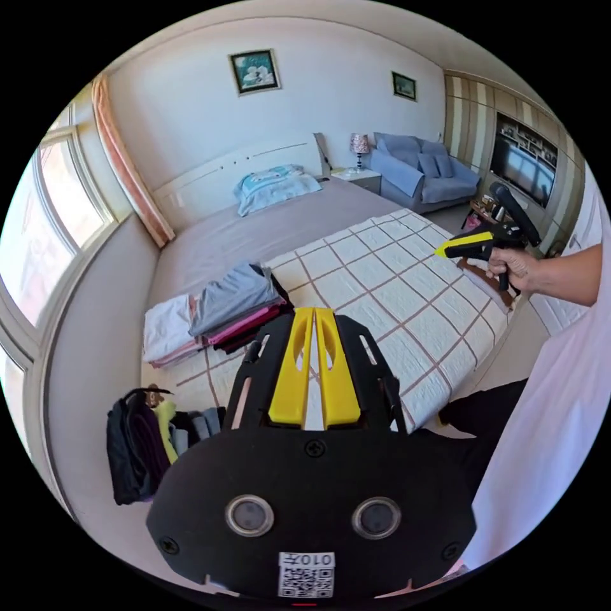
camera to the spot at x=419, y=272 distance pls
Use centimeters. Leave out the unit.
69.2
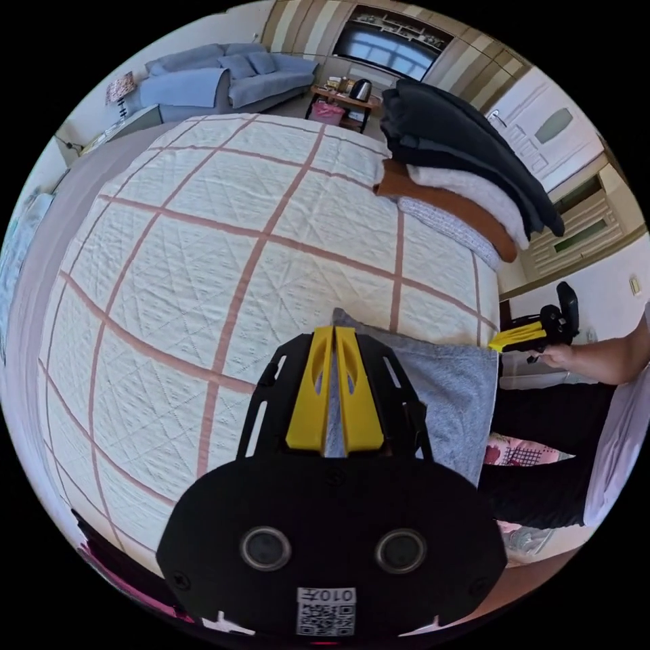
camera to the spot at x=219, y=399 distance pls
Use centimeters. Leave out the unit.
16.2
